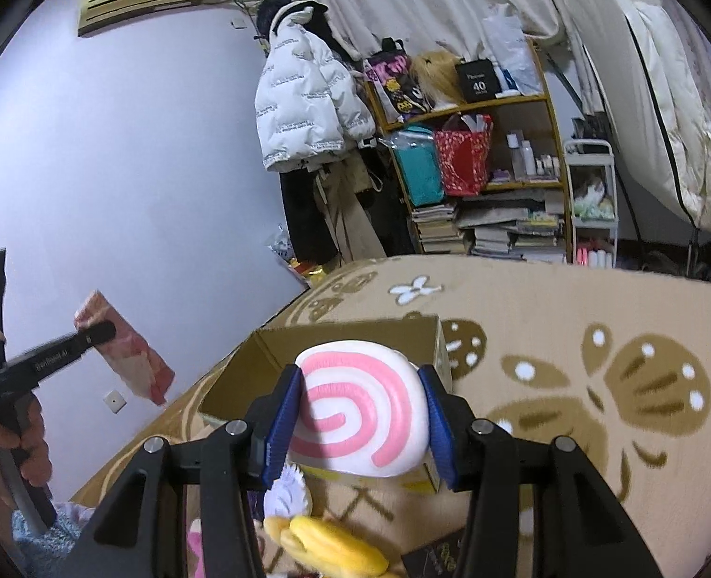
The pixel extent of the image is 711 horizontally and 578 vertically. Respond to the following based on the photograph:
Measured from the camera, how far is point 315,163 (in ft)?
3.619

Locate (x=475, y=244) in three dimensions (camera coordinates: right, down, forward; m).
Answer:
(0.517, -0.194, 1.174)

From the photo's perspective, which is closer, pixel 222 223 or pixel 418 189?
pixel 418 189

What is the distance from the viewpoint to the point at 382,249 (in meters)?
1.317

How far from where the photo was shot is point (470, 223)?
112.0cm

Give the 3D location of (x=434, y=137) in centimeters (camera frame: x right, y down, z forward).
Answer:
(29.4, -56.8, 95.3)

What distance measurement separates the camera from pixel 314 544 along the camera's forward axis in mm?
147

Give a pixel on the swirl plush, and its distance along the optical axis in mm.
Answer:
(360, 408), 98 mm

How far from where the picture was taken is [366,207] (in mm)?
1294

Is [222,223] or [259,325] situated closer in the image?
[222,223]

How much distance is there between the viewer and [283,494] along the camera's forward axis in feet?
0.708

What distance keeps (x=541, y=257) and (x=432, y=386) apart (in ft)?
3.848

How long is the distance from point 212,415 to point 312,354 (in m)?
0.251

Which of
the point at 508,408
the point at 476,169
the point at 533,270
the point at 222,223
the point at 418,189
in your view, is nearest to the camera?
the point at 508,408

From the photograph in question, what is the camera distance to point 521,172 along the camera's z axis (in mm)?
940

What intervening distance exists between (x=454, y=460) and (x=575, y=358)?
1.060 feet

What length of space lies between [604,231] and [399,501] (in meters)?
1.290

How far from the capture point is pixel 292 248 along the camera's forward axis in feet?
4.355
